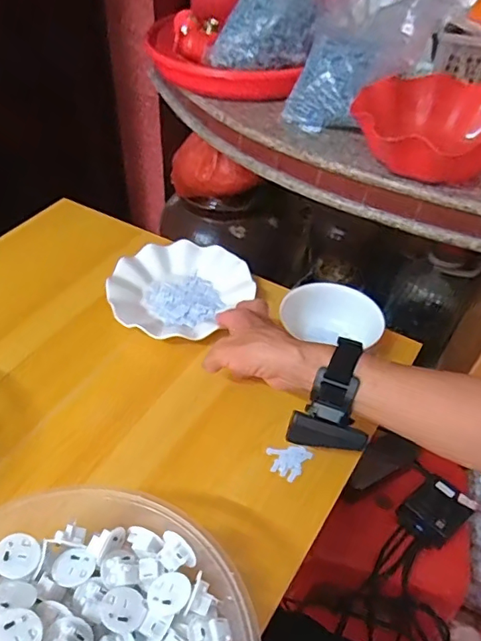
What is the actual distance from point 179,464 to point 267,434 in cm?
10.0

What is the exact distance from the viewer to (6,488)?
0.433m

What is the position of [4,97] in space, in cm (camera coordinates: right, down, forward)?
(-56.7, -49.9, 124.3)

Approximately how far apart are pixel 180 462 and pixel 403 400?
21.8cm

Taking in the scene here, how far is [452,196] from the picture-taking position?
707mm

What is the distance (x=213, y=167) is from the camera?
1.069 m

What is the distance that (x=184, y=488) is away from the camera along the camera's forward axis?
0.440 metres

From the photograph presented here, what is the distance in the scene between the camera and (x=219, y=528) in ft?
1.350

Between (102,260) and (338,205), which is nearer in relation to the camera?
(102,260)

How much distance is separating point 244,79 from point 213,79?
2.03 inches

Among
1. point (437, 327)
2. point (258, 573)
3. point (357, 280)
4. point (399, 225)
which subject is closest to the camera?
point (258, 573)

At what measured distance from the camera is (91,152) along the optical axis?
1367mm

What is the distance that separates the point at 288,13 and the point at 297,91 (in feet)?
0.451

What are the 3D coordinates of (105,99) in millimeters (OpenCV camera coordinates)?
(-335, -502, 1284)

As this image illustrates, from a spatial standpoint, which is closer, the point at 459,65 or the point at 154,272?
the point at 154,272

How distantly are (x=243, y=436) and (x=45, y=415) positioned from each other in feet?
0.706

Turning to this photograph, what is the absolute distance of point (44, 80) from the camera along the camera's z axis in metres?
1.241

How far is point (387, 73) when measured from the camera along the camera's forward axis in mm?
758

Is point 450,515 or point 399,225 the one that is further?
point 399,225

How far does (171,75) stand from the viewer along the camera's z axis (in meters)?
0.935

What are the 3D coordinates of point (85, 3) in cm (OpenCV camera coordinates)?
(-32.8, -61.8, 113.4)

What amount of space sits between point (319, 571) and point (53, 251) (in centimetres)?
59.5

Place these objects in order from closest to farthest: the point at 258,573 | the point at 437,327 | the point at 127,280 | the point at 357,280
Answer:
the point at 258,573, the point at 127,280, the point at 437,327, the point at 357,280
